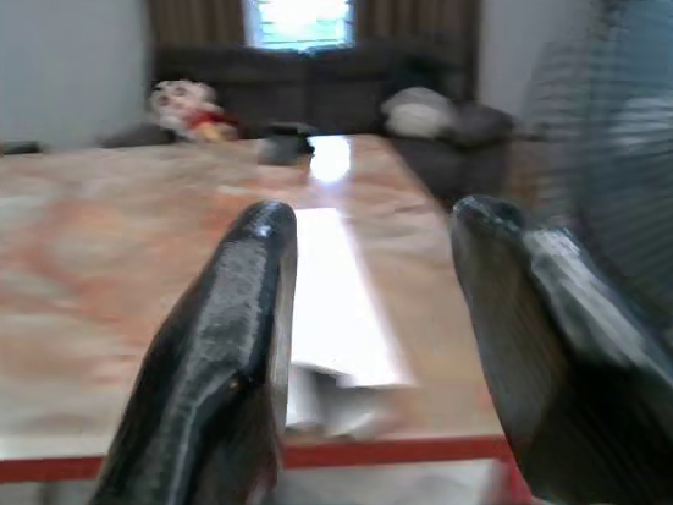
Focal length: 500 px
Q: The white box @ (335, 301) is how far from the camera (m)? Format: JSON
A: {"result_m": 0.336}
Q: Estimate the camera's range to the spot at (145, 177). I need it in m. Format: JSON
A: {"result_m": 0.792}
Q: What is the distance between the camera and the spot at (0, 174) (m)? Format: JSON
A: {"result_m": 0.855}
